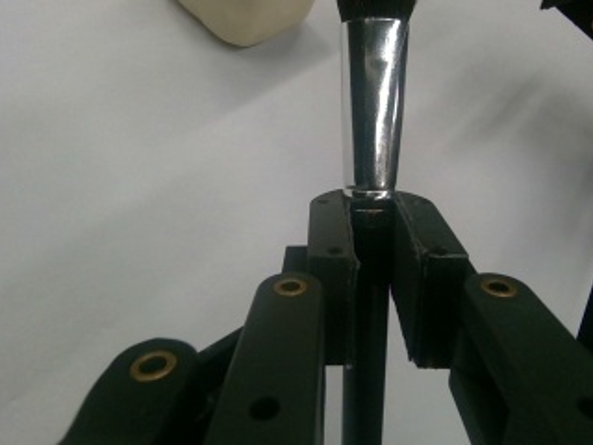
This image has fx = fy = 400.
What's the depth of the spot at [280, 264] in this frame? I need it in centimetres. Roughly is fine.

The camera is 20 cm from the spot at [280, 264].

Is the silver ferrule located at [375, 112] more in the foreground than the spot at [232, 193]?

Yes

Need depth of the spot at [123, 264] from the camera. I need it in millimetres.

Roughly 181 mm from the viewpoint.

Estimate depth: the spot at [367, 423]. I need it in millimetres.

100 mm from the camera.

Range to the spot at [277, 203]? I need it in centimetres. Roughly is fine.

Somewhere near 22 cm.

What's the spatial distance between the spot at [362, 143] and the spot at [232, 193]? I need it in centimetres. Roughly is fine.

Approximately 14 cm.

